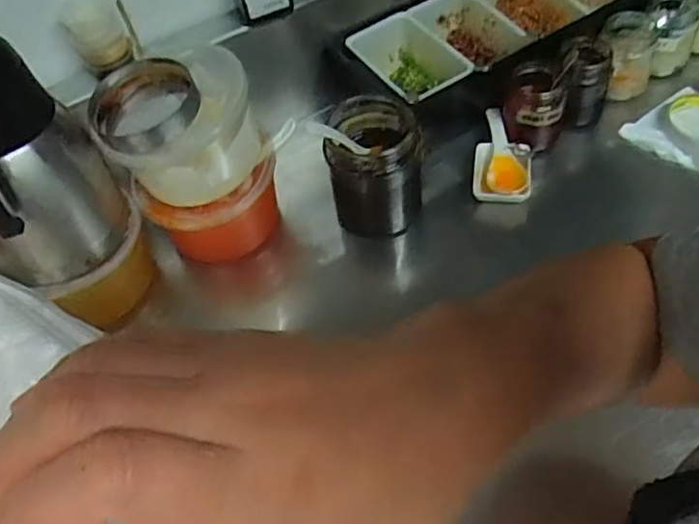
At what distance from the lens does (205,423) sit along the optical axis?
0.16 metres

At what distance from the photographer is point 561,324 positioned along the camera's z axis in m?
0.26

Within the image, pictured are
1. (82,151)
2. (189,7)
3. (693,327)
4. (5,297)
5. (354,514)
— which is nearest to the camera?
(354,514)

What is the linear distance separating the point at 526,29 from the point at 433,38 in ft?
0.39

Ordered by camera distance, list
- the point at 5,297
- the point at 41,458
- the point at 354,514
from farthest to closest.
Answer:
the point at 5,297 → the point at 354,514 → the point at 41,458

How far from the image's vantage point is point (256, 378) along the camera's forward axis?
0.581ft

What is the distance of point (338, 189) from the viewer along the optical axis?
62.4 centimetres

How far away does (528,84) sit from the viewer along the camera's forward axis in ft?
2.33

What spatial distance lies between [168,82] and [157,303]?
0.847 ft

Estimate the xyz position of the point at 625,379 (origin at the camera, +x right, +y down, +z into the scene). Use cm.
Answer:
(13.8, 5.9, 31.3)

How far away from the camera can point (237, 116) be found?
58.6 cm

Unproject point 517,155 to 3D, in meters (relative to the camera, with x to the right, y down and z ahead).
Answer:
(0.186, -0.118, 0.692)

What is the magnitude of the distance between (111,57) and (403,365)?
53.5 cm

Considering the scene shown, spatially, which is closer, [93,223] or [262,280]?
[93,223]

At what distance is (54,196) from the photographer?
548 millimetres

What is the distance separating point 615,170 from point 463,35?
25.8cm

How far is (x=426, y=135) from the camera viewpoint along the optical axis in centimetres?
74.2

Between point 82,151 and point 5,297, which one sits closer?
point 5,297

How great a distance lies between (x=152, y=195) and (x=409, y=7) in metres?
0.39

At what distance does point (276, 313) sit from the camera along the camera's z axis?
754 millimetres

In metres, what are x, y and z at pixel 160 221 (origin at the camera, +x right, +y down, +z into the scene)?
(-0.186, -0.040, 0.620)

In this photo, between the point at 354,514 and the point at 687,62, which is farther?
the point at 687,62

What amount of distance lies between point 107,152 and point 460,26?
0.47 meters
